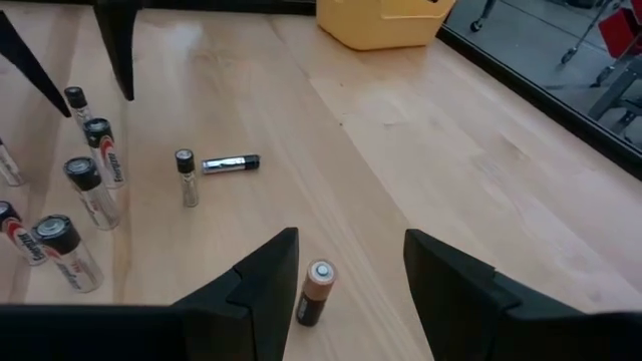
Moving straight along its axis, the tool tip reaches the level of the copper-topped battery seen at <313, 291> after 0.029 meters.
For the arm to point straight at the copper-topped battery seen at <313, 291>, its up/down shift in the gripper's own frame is 0.045 meters down.
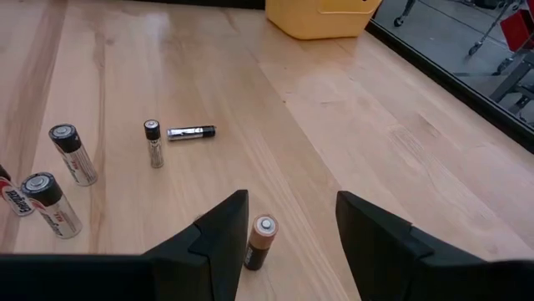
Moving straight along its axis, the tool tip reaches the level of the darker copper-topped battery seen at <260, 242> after 0.028 meters.
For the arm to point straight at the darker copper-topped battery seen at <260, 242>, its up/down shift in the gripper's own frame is 0.044 meters down.
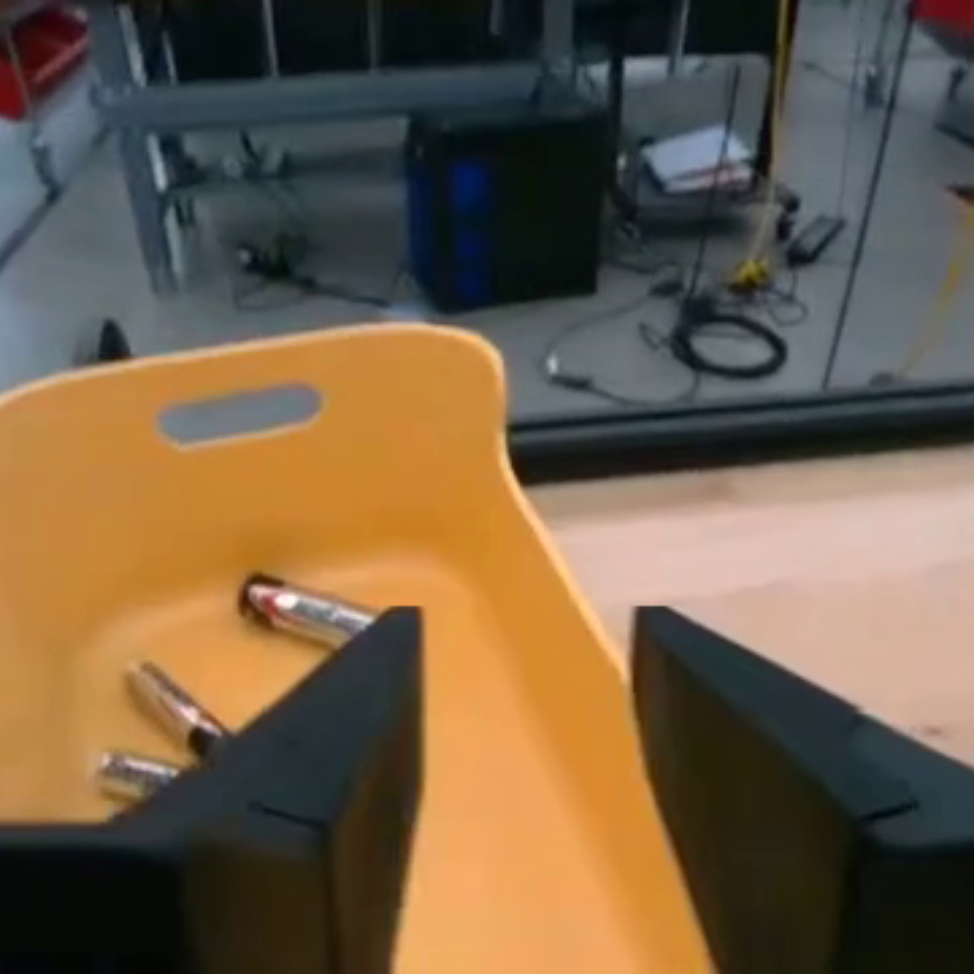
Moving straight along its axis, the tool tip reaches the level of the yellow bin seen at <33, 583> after 0.110 meters.
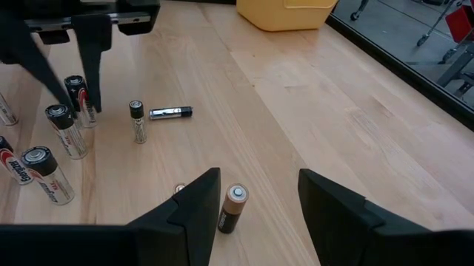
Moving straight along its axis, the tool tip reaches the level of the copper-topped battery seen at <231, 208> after 0.030 meters.
